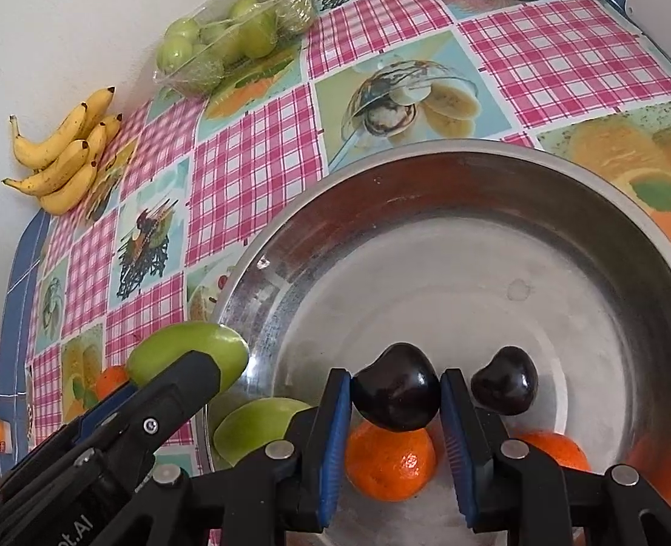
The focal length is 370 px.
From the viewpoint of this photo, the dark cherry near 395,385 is 4.4 inches away.
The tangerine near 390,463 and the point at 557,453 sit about 2.4 inches from each other.
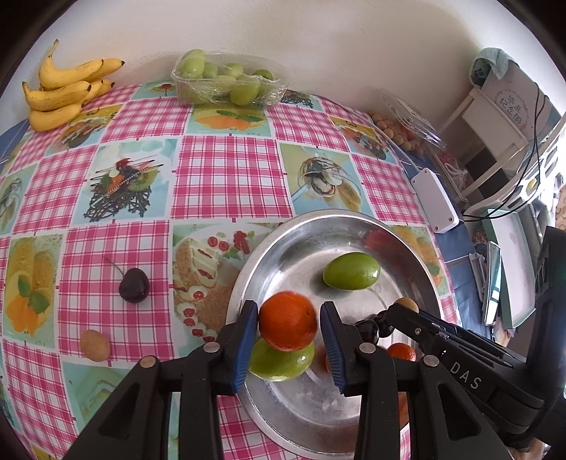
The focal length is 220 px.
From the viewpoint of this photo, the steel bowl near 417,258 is 8.6 inches away.
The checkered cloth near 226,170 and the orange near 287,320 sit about 7.2 inches from each other.
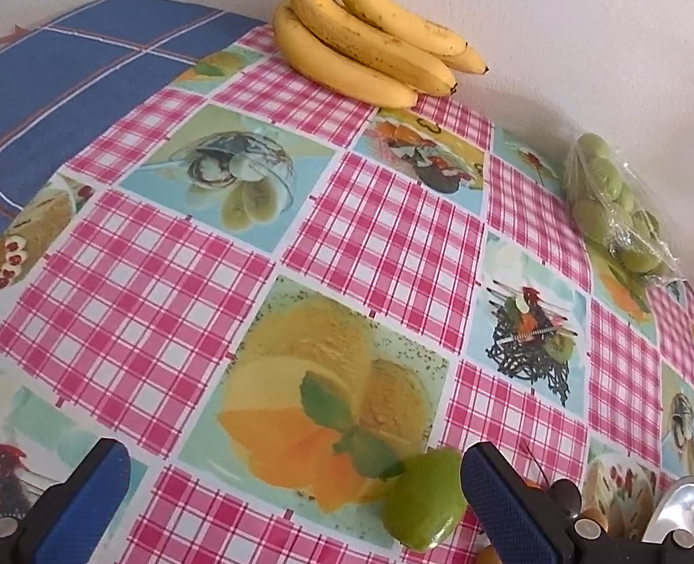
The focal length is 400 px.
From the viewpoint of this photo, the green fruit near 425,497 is 6.1 inches away.
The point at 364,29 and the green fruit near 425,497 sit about 14.4 inches from each other.
